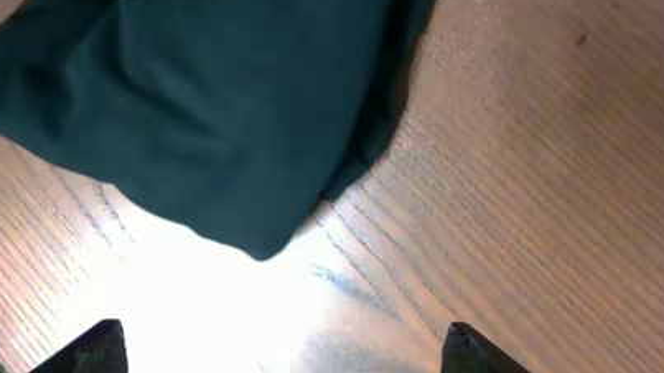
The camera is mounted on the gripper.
Operator: Taking 10 cm as the threshold, is pixel <462, 2> beyond it from the camera? Return a boolean.
Robot: True
Operator: Taking 10 cm as the threshold, is pixel <493, 63> beyond it from the camera? Return a boolean.
Robot: True
Operator: Taking 35 cm as the threshold, is pixel <549, 134> beyond it from the camera? Return a boolean.
Robot: False
